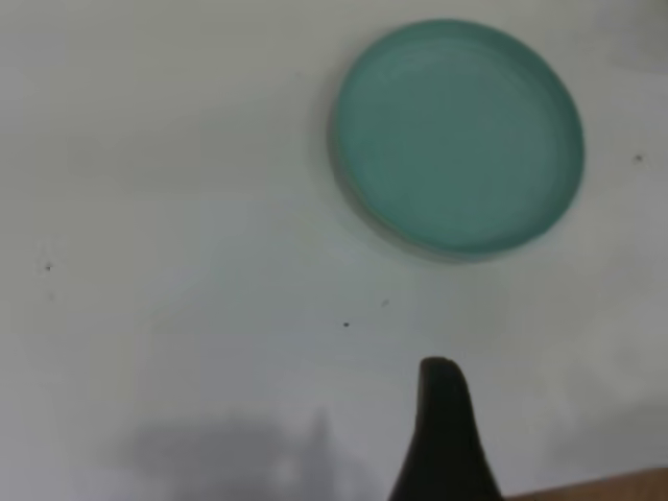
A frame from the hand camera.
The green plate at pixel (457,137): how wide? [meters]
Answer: 0.203 m.
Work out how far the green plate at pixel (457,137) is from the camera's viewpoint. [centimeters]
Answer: 52.1 cm.
